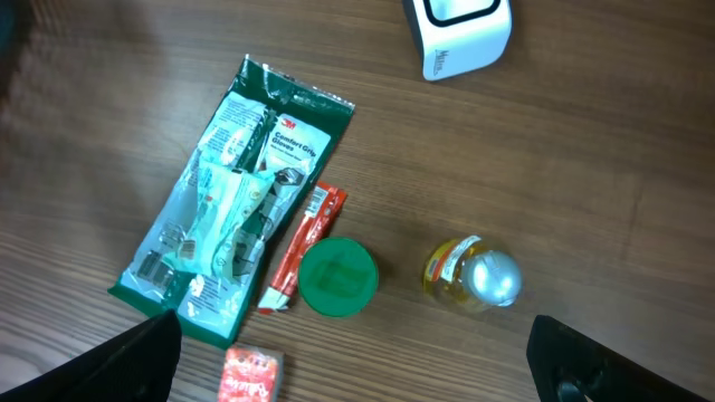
distance from camera to the surface at <190, 346>? No need to be exact.

The camera is 15 inches from the surface at <190, 346>.

Distance, the surface at <140, 280> to the surface at <458, 362>? No need to be exact.

Estimated: 13 inches.

How much distance separates the camera from the surface at <458, 362>? No need to be exact.

The camera is 14 inches from the surface at <458, 362>.

depth of the surface at <476, 36>
No need to be exact.

14 inches, roughly.

Checking: how far is the surface at <207, 262> from my camera right now? No need to be exact.

Its depth is about 14 inches.

Let me know the depth of the surface at <543, 38>. No need to be exact.

Its depth is about 16 inches.

